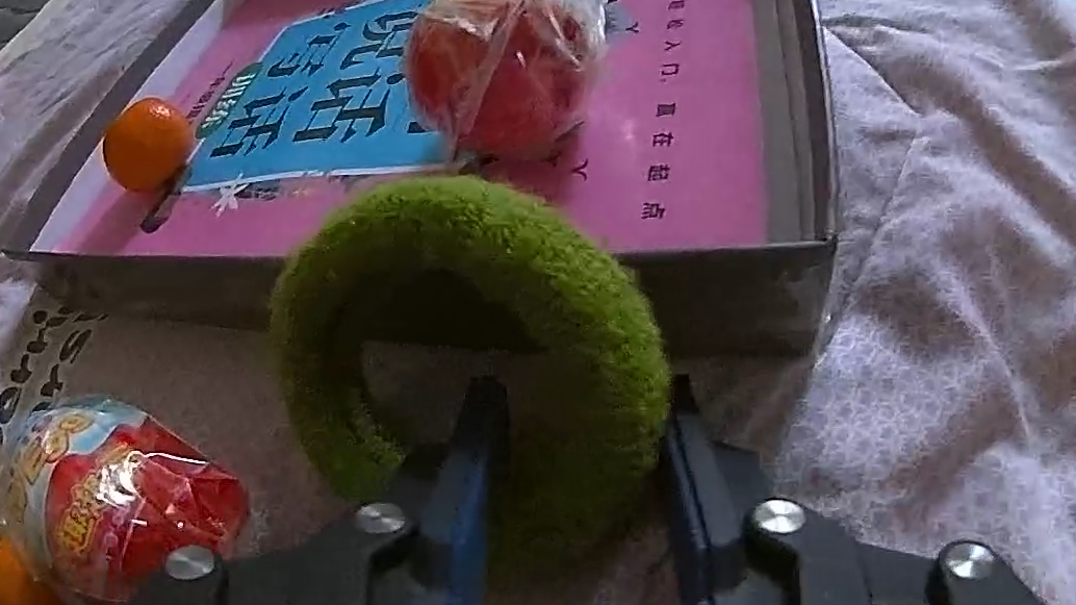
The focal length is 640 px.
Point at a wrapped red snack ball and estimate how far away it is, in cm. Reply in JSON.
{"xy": [510, 59], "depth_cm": 13.6}
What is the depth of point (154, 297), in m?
0.17
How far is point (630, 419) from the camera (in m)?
0.10
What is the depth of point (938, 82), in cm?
16.5
